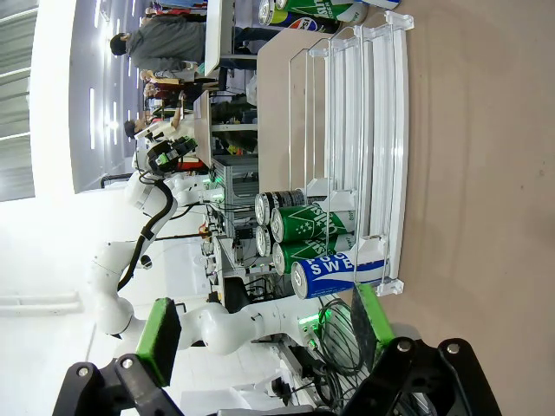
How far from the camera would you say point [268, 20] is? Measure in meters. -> 0.442 m from the camera.
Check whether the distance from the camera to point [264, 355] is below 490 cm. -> yes
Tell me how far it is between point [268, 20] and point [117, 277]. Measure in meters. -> Roughly 0.797 m.
